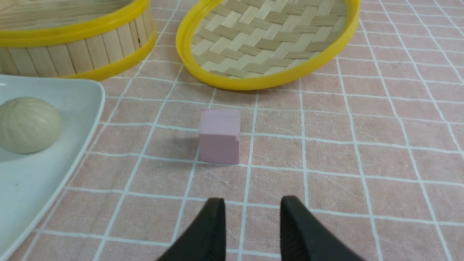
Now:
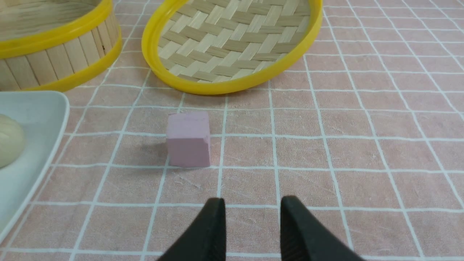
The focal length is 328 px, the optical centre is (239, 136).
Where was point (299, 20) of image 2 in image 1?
[336, 23]
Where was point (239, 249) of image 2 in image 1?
[266, 249]
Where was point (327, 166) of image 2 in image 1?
[357, 173]
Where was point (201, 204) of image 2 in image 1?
[229, 201]
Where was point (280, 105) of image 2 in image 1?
[311, 108]
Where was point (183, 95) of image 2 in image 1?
[214, 91]
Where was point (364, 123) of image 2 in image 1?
[397, 131]
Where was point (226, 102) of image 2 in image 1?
[256, 101]
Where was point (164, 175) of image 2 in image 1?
[193, 170]
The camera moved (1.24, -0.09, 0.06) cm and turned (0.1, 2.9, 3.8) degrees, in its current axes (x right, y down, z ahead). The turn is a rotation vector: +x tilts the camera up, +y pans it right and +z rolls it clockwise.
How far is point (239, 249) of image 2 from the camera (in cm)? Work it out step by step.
In image 1: (266, 249)
Lens distortion: small
With the camera's turn undone = (266, 249) rotated by (-0.1, -2.9, -3.8) degrees = (257, 248)
Parallax in x = 257 - 239 = 18 px
Pixels from centre = 257 - 239 = 18 px
Depth = (focal length · move right - pixels from centre · move ahead) / parallax = (328 · 1.24 - 18 · 0.06) / 18 = (406.72 - 1.08) / 18 = 405.64 / 18 = 22.5 cm
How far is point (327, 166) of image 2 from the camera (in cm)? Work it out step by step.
In image 1: (357, 173)
Lens distortion: small
With the camera's turn undone = (357, 173) rotated by (-0.1, -2.9, -3.8) degrees = (341, 166)
Parallax in x = 341 - 327 = 14 px
Pixels from centre = 341 - 239 = 102 px
Depth = (focal length · move right - pixels from centre · move ahead) / parallax = (328 · 1.24 - 102 · 0.06) / 14 = (406.72 - 6.12) / 14 = 400.6 / 14 = 28.6 cm
